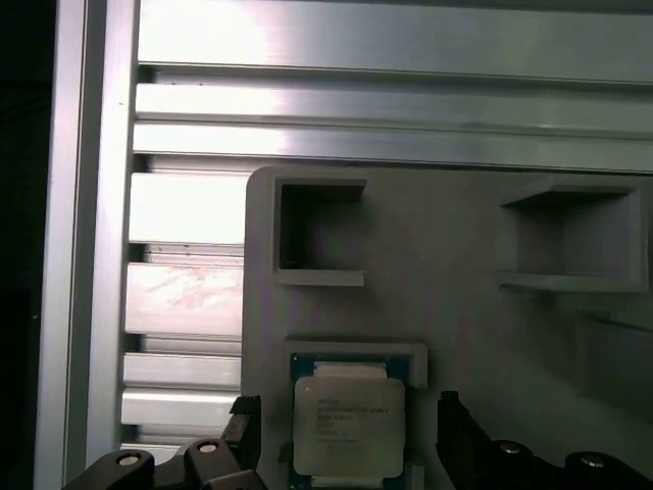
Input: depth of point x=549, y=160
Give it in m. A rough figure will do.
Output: 0.18 m or so.
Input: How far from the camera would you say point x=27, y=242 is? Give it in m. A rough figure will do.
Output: Close to 1.02 m.
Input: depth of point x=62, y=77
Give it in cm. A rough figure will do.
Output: Somewhere near 18 cm.
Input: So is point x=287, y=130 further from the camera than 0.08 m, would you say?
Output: yep
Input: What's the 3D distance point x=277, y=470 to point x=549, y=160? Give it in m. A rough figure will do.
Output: I'd say 0.17 m.
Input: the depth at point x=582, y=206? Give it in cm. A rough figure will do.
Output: Somewhere near 15 cm.
